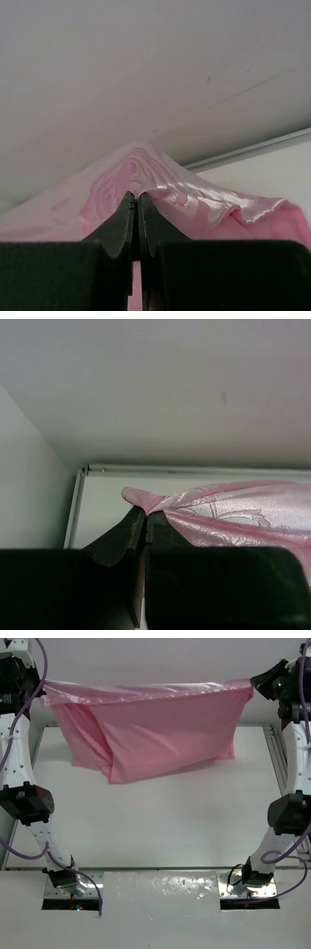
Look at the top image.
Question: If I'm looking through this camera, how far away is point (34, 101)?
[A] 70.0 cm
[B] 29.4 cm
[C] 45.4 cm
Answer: C

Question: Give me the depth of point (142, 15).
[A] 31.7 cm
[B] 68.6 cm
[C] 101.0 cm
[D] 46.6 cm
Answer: A

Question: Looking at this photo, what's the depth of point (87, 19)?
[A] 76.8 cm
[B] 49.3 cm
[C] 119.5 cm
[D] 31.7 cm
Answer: D

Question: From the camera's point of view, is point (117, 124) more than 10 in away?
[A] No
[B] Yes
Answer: B

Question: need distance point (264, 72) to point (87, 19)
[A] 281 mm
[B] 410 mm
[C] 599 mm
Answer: A

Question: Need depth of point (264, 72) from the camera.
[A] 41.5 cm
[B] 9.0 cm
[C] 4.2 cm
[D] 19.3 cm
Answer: A

